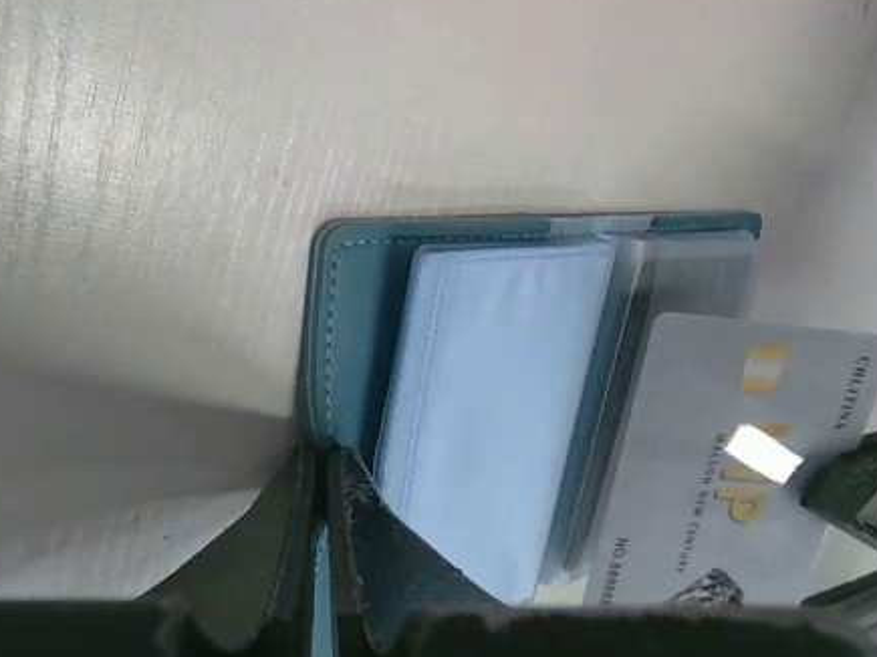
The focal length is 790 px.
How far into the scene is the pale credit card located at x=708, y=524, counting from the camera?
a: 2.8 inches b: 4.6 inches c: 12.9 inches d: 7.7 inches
d
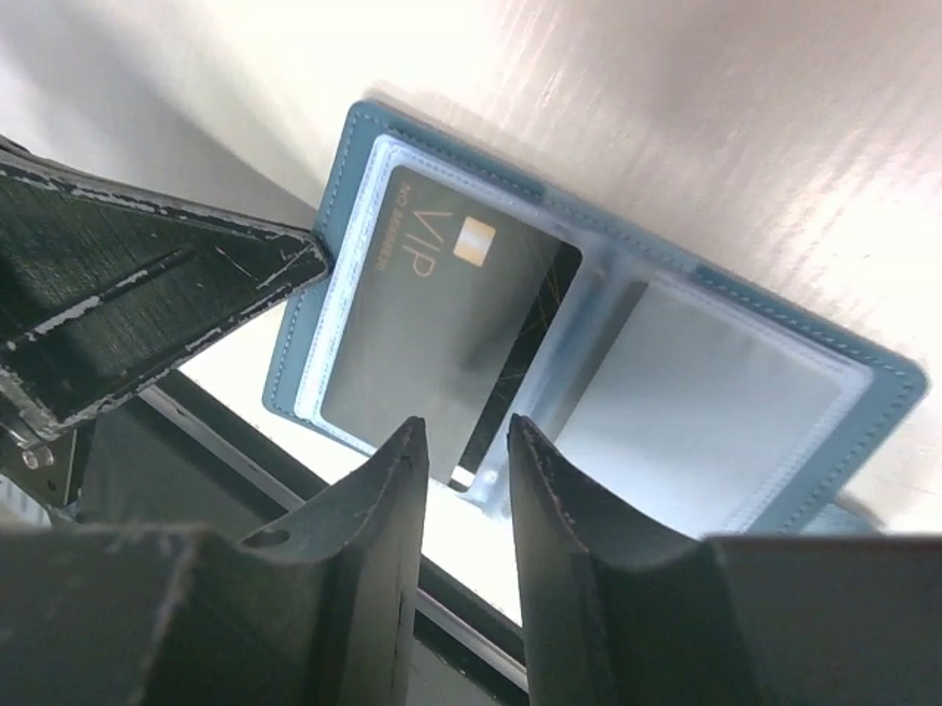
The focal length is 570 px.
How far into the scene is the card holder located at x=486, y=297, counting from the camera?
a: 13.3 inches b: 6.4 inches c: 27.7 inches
b
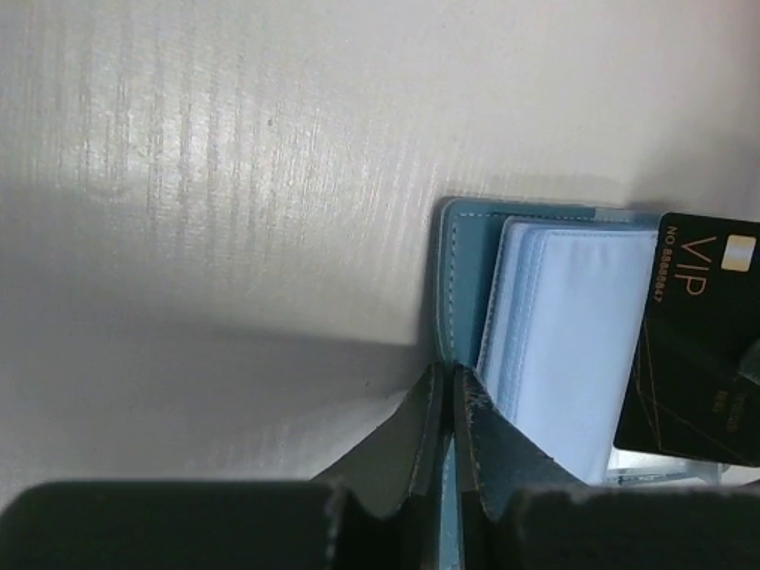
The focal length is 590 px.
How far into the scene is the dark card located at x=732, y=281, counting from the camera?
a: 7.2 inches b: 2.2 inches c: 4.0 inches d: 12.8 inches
a
